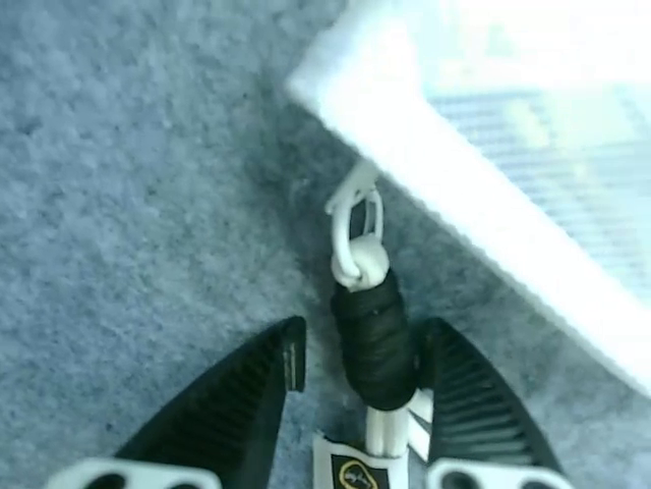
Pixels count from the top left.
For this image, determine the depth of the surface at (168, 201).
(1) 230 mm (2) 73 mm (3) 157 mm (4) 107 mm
4
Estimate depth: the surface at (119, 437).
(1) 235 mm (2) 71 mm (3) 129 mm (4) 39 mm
3
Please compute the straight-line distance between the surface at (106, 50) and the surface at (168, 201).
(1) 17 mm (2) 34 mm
2
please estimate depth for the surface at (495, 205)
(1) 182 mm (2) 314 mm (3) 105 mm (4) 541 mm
3
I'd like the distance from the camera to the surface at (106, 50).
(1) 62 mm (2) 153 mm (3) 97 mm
3
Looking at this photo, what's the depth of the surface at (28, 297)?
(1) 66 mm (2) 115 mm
2
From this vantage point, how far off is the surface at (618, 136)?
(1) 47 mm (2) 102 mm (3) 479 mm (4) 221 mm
2
